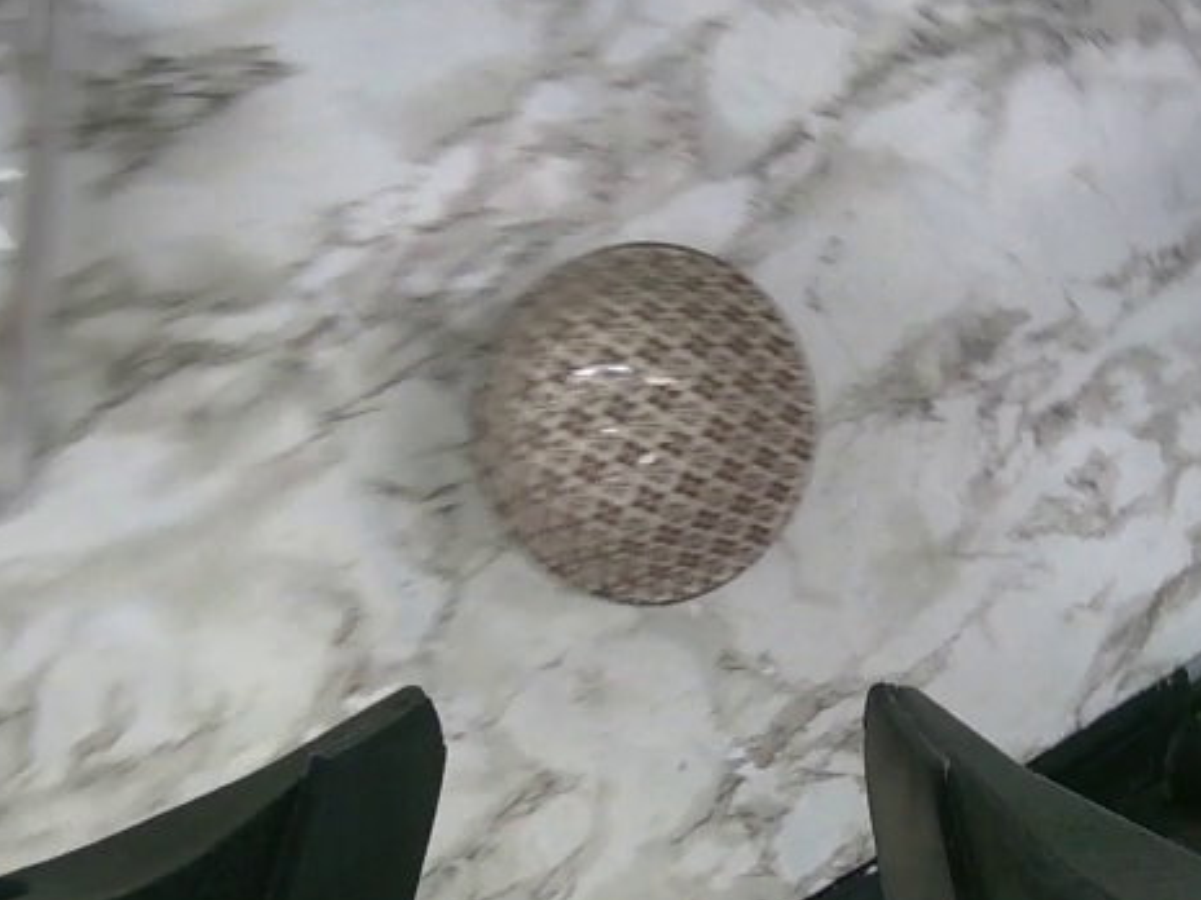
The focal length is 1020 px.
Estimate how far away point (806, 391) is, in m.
0.34
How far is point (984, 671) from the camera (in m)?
0.48
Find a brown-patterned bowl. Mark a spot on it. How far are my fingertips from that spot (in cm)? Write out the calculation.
Where the fingertips would meet: pixel (651, 706), depth: about 14.9 cm
Brown-patterned bowl: pixel (648, 422), depth: about 30.1 cm
Forward = object depth - fingertip depth = 30.1 - 14.9 = 15.2 cm
Right of the fingertips: about -0.8 cm
Down from the fingertips: about -6.5 cm
Straight-line distance = sqrt(forward^2 + right^2 + down^2) = sqrt(15.2^2 + (-0.8)^2 + (-6.5)^2) = 16.6 cm
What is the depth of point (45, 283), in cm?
30.0
